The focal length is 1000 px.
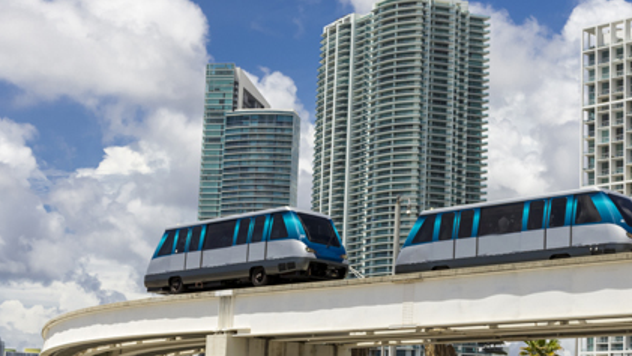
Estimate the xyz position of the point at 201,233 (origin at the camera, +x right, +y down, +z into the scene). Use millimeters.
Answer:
(-4494, 2222, 40381)

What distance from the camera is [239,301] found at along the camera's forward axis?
117 ft

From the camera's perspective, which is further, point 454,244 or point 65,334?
point 65,334

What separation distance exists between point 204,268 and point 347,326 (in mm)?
9154

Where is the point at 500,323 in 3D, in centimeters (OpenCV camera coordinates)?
(528, 418, 2826)

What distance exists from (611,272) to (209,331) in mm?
16051

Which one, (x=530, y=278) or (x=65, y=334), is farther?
(x=65, y=334)

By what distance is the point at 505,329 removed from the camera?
3075cm

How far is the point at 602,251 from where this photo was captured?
1131 inches

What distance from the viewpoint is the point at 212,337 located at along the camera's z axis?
35681 millimetres

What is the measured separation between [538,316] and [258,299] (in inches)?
437

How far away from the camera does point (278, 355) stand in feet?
121

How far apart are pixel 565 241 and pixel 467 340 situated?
7212 mm

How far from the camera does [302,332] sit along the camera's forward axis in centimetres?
3357

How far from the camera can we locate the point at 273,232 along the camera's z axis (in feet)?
121

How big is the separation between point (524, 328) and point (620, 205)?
476cm

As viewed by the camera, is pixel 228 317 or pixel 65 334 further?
pixel 65 334

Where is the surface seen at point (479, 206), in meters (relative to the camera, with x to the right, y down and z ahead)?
(5.39, 0.94, 32.70)

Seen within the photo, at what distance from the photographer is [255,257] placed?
37.1 m

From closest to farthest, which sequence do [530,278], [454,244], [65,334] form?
[530,278] < [454,244] < [65,334]

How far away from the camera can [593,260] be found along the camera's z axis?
26.4m

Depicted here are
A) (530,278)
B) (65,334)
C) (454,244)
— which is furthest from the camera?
(65,334)

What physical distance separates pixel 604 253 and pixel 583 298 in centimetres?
286
